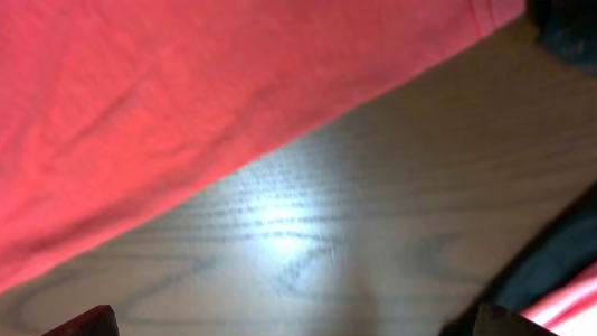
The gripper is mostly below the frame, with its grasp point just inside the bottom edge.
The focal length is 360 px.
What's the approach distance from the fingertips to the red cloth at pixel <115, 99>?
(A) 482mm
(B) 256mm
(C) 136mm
C
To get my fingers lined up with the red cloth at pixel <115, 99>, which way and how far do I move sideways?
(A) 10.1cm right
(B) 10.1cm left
B
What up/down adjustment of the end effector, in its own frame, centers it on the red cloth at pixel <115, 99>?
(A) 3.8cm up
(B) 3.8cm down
A
